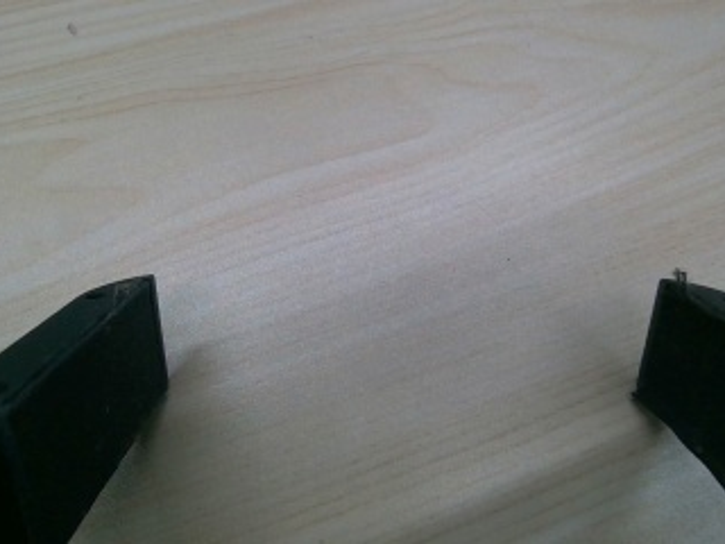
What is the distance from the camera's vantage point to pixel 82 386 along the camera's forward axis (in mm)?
64

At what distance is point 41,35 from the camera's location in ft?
0.464

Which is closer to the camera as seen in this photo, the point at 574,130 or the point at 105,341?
the point at 105,341

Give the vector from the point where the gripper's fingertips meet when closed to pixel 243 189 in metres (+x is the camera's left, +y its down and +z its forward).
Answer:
(0.038, -0.026, 0.005)

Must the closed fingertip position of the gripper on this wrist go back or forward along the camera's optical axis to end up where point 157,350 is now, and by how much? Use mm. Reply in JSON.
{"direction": "back", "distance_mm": 30}

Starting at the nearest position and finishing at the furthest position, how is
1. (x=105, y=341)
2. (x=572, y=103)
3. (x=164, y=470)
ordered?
(x=105, y=341) < (x=164, y=470) < (x=572, y=103)

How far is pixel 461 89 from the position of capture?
132 millimetres

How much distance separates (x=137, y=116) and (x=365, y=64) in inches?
2.48

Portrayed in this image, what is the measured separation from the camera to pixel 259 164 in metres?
0.120

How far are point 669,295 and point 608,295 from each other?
2.7 cm

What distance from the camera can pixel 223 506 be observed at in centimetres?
8.7

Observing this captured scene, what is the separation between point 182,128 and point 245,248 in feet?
0.134

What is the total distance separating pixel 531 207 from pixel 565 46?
0.191 ft

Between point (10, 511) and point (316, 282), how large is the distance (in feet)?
0.212

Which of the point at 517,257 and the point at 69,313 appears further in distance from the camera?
the point at 517,257

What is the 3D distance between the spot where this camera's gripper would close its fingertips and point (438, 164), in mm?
35

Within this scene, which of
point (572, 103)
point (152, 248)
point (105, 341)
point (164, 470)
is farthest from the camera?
point (572, 103)

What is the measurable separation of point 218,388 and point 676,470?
0.087 m

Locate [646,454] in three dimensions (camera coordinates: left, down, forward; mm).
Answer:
(-53, 34, 91)

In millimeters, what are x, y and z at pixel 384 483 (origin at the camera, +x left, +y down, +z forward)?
(-4, 38, 89)

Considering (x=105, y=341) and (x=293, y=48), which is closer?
(x=105, y=341)

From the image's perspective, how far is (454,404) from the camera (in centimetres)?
9.5

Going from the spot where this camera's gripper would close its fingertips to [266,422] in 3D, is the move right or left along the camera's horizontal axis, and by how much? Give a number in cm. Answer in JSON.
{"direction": "left", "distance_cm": 2.8}

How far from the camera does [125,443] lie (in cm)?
7.4

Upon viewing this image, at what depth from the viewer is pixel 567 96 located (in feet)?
0.430

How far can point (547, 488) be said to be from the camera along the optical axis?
0.088 meters

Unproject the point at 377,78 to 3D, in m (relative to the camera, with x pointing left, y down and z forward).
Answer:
(-0.004, -0.053, 0.134)
